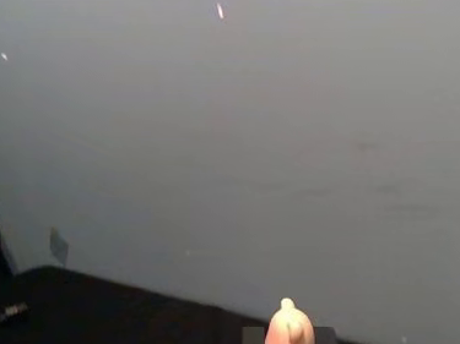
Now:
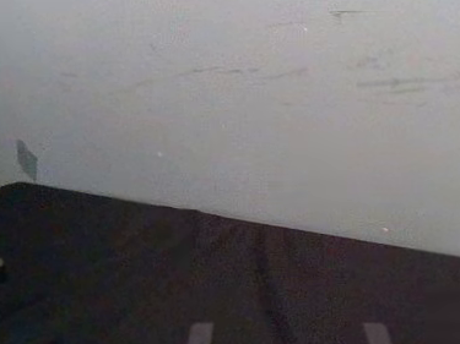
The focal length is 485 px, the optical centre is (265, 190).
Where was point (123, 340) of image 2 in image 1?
out of view
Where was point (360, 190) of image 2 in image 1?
[378, 300]
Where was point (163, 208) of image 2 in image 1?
[189, 303]
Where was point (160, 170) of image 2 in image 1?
[187, 267]
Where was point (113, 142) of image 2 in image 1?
[144, 237]
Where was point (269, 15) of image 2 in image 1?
[297, 142]
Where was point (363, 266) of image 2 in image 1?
out of view
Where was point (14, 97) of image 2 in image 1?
[53, 189]
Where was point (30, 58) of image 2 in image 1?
[72, 157]
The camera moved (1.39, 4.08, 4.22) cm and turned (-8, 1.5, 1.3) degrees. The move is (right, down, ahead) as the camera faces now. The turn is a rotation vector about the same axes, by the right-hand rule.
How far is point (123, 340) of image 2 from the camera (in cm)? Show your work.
In image 1: out of view, so can't triangulate
Estimated depth ≈ 43.1 cm
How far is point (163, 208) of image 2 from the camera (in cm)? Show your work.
In image 1: (189, 303)
Lens distortion: small
With the camera's turn undone = (189, 303) rotated by (8, -1.5, -1.3) degrees = (180, 236)
Disparity in y = 236 - 208 = 28 px
Pixels from centre = 236 - 190 = 46 px
Depth = (focal length × move down - pixels from centre × move ahead) / disparity = (485 × 4.08 - 46 × 4.22) / 28 = (1978.8 - 194.12) / 28 = 1784.68 / 28 = 63.7 cm
